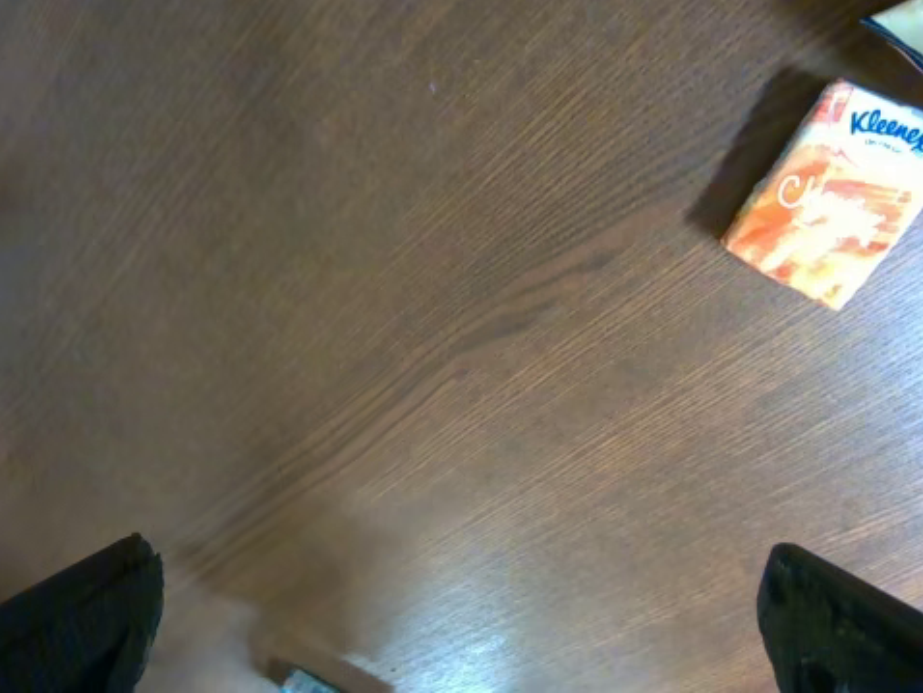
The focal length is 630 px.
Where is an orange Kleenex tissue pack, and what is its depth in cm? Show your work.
Pixel: (873, 155)
Edge pixels: (788, 150), (903, 231)
Apparent span = sqrt((903 - 788)**2 + (231 - 150)**2) = 141 px
Real span ~ 5.3 cm
Depth = focal length * real span / apparent span = 630 * 5.3 / 141 = 23.7 cm
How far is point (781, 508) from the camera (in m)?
0.316
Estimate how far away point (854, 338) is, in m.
0.281
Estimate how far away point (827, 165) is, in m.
0.238
